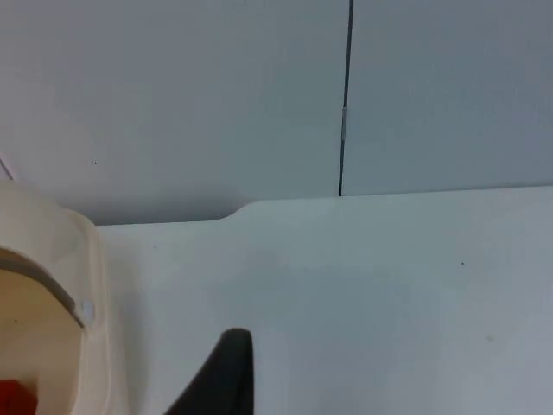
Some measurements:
Input: At what distance from the camera does the red block at <15, 400> appear? Give it in inches. Tell me briefly.
Output: 19.4 inches from the camera.
Input: Now find how far the box at <87, 286> is from the red block at <15, 400>. Give it in inches. Tell me briefly.
Output: Estimated: 6.1 inches.
Input: Give me the depth of the box at <87, 286>. Give it in inches. Tell me briefly.
Output: Depth: 17.0 inches.
Input: The spot at pixel <369, 29> or the spot at pixel <221, 356>: which one is farther away from the camera? Tell me briefly.
Output: It's the spot at pixel <369, 29>.
